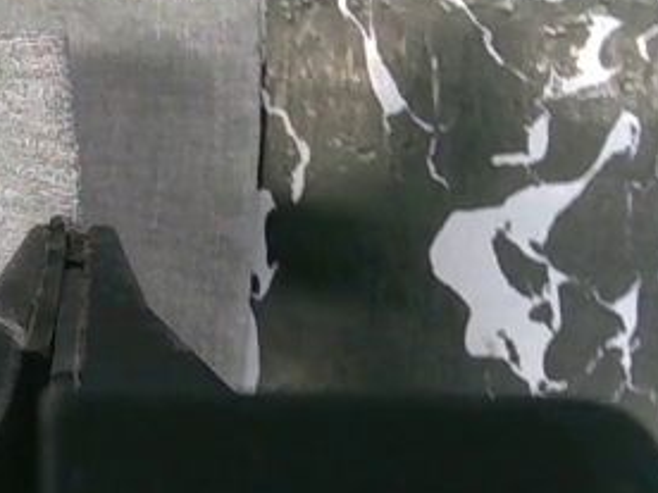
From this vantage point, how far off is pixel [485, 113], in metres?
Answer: 0.218 metres
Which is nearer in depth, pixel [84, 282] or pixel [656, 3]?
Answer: Pixel [84, 282]
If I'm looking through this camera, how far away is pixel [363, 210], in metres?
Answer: 0.223 metres
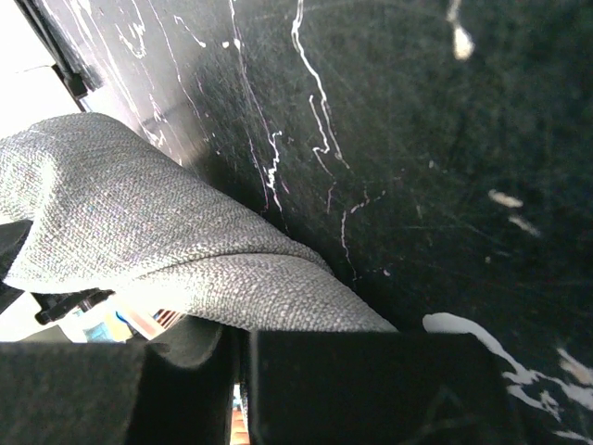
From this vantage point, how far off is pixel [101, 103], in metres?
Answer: 0.350 metres
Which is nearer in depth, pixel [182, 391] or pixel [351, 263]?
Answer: Pixel [182, 391]
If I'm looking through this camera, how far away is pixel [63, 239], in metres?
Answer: 0.103 metres
